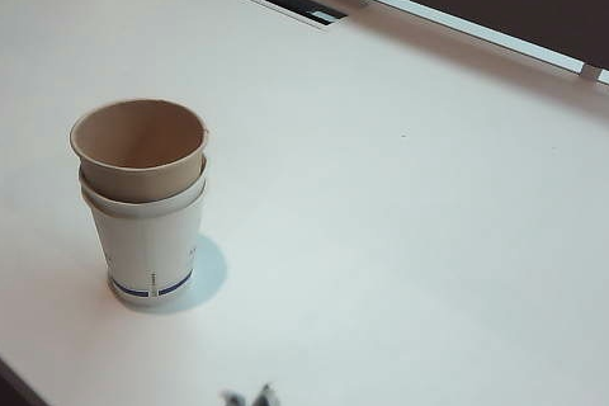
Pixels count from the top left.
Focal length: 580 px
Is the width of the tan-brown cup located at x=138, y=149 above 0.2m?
Nope
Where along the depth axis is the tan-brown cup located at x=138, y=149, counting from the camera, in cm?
37.2cm
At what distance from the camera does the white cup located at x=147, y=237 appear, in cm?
33.7cm
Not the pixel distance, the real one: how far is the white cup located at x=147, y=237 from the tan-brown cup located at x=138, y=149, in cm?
6.6cm
